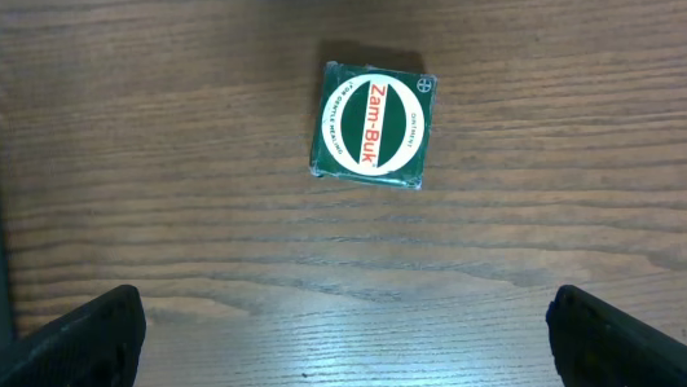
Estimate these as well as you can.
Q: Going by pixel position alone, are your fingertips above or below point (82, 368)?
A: above
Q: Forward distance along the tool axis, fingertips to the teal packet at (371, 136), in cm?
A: approximately 14 cm
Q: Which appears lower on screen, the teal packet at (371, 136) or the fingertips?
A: the fingertips
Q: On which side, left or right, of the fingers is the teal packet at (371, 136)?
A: right
